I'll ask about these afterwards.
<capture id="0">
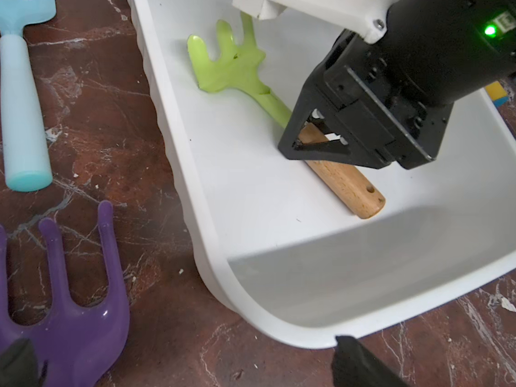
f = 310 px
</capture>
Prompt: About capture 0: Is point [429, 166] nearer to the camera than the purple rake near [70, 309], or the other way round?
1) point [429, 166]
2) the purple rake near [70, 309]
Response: 2

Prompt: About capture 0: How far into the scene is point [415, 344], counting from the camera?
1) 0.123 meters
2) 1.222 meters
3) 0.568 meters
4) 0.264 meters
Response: 4

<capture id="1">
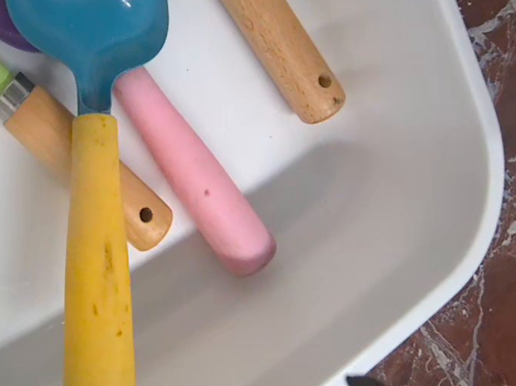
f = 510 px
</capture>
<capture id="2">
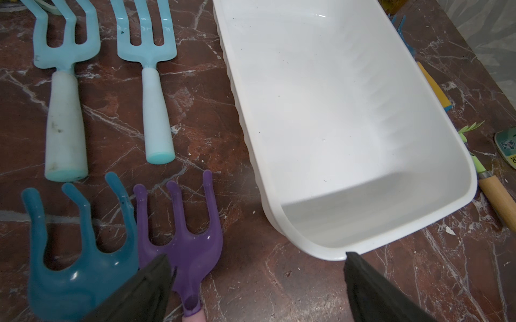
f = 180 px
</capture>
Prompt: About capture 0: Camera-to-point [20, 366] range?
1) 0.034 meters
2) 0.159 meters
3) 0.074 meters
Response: 3

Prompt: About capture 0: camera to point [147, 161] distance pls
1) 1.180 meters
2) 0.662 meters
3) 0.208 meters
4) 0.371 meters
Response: 3

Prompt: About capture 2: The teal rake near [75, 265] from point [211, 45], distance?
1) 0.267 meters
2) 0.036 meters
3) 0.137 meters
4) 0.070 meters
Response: 1

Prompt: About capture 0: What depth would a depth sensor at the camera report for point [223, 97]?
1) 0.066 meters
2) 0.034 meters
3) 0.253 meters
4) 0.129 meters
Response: 3

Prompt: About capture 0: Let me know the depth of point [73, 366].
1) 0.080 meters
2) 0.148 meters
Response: 2

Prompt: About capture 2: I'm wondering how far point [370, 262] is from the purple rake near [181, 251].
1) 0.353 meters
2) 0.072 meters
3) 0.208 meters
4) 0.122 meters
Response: 3

